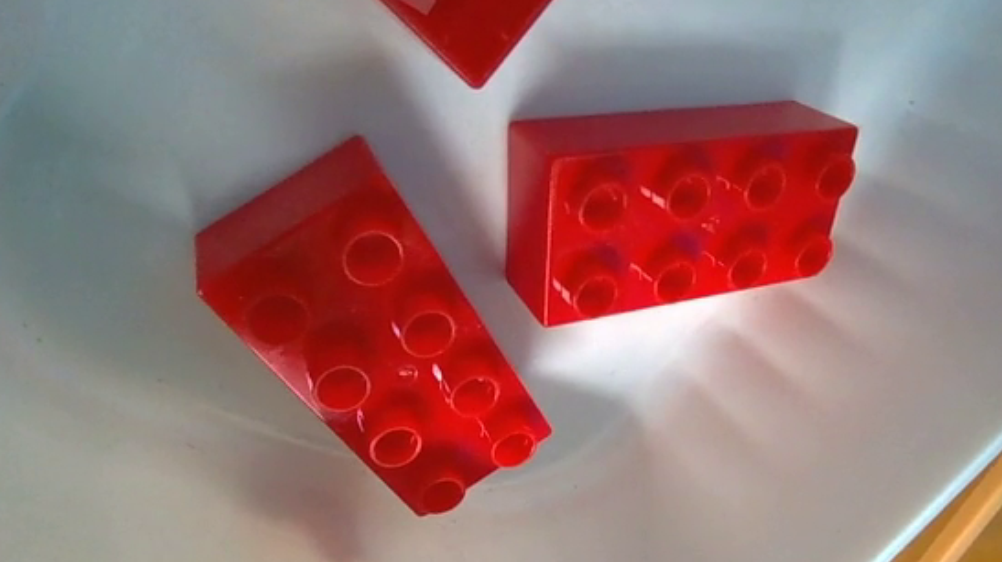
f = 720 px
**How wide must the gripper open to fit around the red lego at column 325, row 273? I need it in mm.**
Probably around 30 millimetres.

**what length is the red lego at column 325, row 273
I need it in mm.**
close to 64 millimetres

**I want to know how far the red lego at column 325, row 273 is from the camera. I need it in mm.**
Its depth is about 105 millimetres.

